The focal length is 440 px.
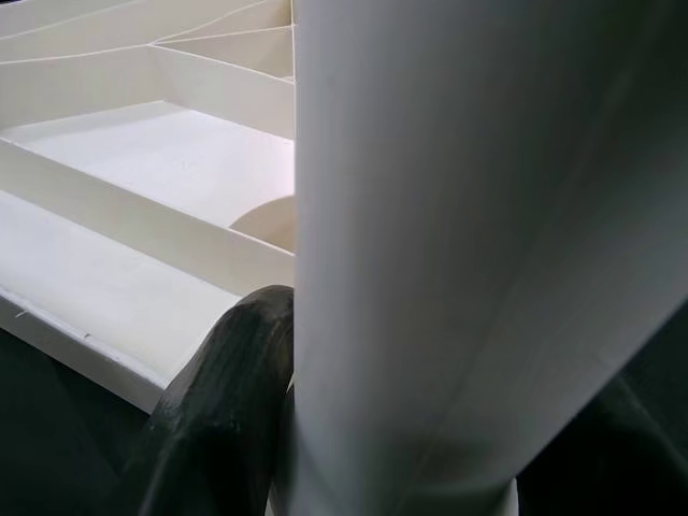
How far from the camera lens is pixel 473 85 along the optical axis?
4.5 centimetres

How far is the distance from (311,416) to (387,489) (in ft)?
0.046

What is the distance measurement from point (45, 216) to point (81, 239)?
2.4 centimetres

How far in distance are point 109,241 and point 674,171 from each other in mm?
185

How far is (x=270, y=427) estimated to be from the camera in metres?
0.062

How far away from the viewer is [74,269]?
0.164 m

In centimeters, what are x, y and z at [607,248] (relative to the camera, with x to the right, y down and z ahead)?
(3.2, -0.1, 5.2)

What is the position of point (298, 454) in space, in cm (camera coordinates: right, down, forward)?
(-0.7, 3.0, 6.4)

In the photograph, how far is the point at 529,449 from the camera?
0.059m

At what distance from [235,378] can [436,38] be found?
0.160 ft

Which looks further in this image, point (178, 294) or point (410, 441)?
point (178, 294)

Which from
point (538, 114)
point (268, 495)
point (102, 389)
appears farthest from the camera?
point (102, 389)

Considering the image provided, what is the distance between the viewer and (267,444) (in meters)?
0.061

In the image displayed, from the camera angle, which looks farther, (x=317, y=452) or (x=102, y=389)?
(x=102, y=389)

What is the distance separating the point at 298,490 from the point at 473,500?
26mm

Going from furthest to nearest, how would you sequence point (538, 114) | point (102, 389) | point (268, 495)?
point (102, 389), point (268, 495), point (538, 114)

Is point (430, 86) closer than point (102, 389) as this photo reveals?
Yes

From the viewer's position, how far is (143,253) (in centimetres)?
17.2

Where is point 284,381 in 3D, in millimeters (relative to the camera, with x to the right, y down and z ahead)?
(-9, 19, 66)

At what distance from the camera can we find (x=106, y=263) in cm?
16.8

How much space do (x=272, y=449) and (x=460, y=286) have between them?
3.6 cm

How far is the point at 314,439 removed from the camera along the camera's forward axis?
61mm

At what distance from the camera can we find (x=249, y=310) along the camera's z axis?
2.76 inches
